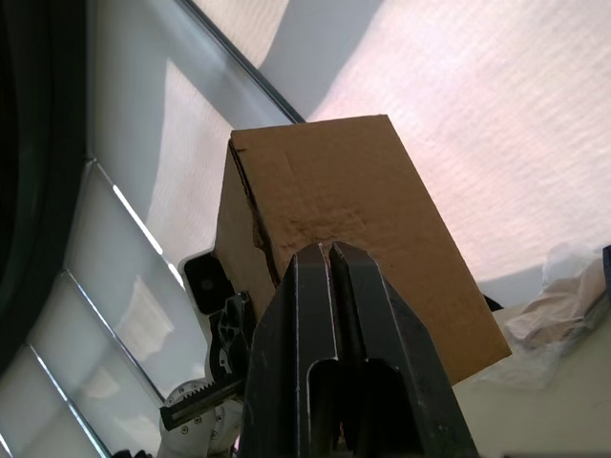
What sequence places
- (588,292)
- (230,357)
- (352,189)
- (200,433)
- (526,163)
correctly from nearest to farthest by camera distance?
(352,189)
(230,357)
(200,433)
(588,292)
(526,163)

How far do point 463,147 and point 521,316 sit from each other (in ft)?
1.178

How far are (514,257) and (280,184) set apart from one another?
842 millimetres

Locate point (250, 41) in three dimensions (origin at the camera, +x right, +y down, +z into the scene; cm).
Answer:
(-13.7, -48.8, 97.3)

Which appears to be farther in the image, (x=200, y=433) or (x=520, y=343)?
(x=520, y=343)

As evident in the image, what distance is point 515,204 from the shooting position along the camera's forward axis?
2.529ft

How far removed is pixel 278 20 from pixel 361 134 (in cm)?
88.3

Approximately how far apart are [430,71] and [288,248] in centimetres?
76.0

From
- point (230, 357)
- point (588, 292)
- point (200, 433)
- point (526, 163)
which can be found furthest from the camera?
point (526, 163)

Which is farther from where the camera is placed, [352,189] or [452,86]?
[452,86]

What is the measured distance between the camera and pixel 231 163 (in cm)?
13.1

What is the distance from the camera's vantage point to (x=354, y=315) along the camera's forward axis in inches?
2.72

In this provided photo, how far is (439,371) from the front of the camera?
6.2cm

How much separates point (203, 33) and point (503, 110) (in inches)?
31.35

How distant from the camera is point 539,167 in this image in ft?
2.349

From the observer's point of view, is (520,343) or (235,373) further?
(520,343)

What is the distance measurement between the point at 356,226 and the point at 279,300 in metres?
0.060

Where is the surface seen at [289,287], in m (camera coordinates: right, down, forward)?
(-0.003, 0.012, 0.076)

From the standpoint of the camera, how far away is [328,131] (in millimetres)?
140

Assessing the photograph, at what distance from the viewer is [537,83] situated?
0.658m

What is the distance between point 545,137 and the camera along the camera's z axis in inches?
27.09

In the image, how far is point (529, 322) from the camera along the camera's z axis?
1.887 ft

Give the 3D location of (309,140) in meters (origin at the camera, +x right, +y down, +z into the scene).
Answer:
(0.002, -0.031, 0.136)
